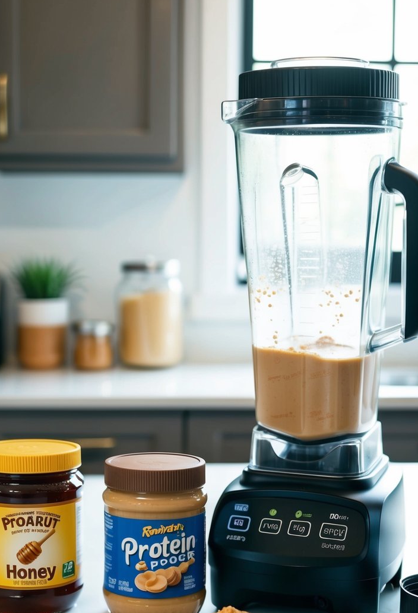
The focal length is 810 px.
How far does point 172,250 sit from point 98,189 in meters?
0.31

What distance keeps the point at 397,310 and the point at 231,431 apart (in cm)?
86

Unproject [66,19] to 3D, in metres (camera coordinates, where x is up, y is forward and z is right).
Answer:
(0.80, 2.28, -0.40)

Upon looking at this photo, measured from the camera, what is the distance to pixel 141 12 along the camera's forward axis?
2.29 metres

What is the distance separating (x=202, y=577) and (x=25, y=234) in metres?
2.07

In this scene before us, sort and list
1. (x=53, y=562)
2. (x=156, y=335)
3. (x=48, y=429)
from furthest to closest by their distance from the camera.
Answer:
(x=156, y=335) → (x=48, y=429) → (x=53, y=562)

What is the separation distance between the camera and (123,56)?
2289 mm

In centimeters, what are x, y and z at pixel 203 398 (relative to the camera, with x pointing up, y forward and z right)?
(-23, 201, -1)

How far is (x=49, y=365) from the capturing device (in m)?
2.47

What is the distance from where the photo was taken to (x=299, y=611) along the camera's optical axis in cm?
77

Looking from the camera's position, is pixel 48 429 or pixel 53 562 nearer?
pixel 53 562

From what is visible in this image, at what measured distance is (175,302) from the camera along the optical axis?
2.47 m

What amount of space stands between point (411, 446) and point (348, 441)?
1.35 m

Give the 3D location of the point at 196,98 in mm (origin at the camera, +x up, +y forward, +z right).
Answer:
(671, 2626, -39)

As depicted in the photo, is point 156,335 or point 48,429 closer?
point 48,429

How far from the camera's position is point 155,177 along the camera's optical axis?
2.64m

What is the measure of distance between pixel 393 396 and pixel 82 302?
1.11 meters

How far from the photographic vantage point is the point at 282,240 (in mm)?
887

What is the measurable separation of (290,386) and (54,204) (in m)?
1.95

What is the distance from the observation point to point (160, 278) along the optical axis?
246 centimetres

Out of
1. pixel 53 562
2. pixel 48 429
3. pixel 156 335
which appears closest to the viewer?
pixel 53 562

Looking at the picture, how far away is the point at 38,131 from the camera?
2302mm

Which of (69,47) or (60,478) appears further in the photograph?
(69,47)
